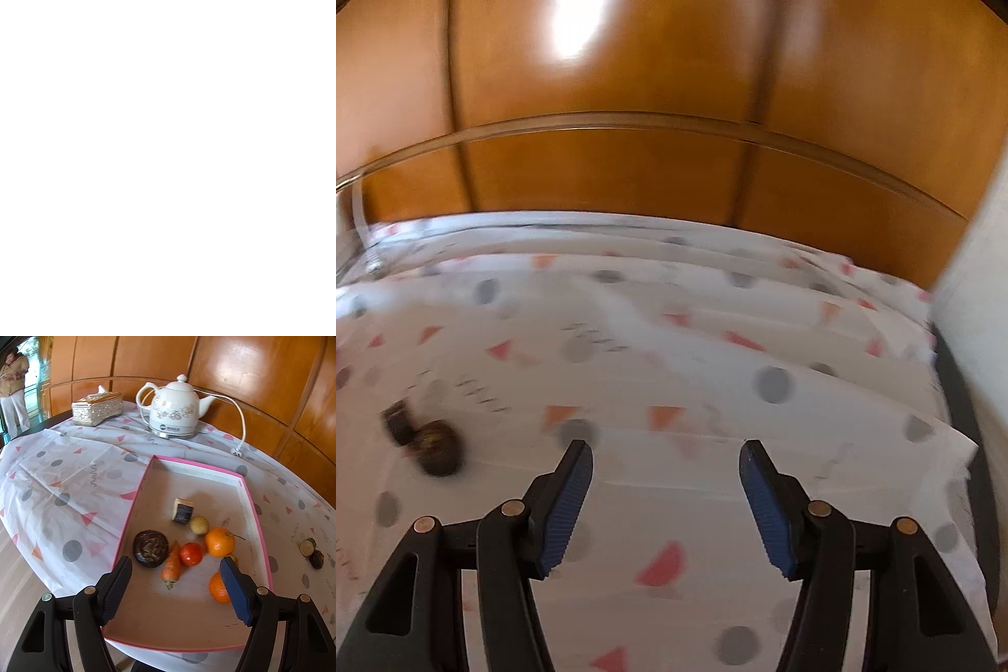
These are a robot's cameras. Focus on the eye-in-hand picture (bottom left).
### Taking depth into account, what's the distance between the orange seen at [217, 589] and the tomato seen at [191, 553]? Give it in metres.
Around 0.051 m

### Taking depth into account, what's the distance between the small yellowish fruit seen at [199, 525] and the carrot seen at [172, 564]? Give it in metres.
Around 0.067 m

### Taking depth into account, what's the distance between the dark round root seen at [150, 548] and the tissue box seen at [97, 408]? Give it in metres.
Around 0.497 m

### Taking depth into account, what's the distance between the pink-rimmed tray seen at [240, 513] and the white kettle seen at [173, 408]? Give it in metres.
Around 0.315 m

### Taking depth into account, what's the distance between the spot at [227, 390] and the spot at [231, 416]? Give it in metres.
Around 0.098 m

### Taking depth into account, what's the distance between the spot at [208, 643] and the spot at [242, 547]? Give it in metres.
Around 0.148 m

